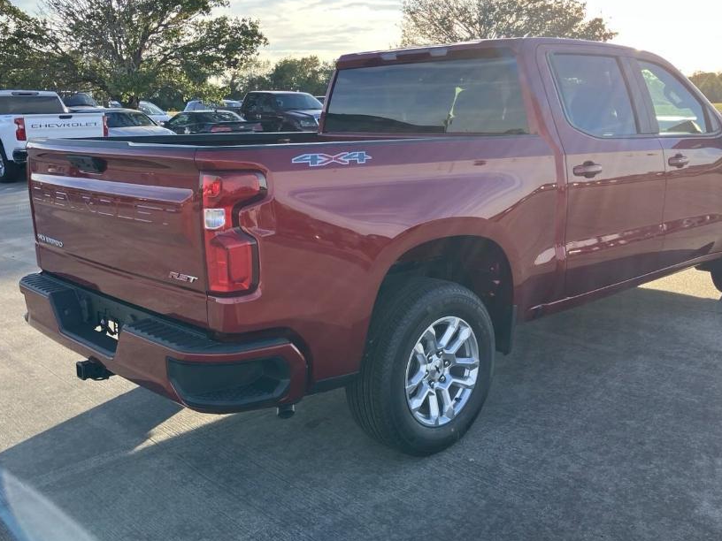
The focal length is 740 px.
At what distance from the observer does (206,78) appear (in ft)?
92.2

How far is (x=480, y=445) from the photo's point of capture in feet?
11.8

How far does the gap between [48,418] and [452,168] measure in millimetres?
2526

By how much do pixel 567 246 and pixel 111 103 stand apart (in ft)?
95.2

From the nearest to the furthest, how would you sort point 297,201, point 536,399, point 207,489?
point 297,201 < point 207,489 < point 536,399

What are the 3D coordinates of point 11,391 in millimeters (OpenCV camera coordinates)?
(-2034, 702, 4372)

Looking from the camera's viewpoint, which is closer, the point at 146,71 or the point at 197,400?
the point at 197,400

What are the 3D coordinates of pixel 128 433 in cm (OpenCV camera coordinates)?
(-119, 84, 383)

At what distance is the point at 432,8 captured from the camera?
1676 inches

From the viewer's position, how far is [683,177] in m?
4.82

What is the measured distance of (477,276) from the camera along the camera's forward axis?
3.92 m

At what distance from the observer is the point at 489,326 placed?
364 cm

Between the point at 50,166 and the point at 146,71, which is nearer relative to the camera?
the point at 50,166

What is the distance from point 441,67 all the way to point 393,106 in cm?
43

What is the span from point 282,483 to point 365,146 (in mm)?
1538

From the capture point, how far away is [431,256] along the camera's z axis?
11.8ft

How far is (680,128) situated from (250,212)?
3.62 metres

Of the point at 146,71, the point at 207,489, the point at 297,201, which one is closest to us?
the point at 297,201

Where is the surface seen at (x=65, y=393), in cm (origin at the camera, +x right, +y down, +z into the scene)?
(-171, 71, 432)

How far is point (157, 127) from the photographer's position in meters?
16.7

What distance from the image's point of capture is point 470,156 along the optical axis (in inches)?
135

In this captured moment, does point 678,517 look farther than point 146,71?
No

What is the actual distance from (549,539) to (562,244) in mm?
1720
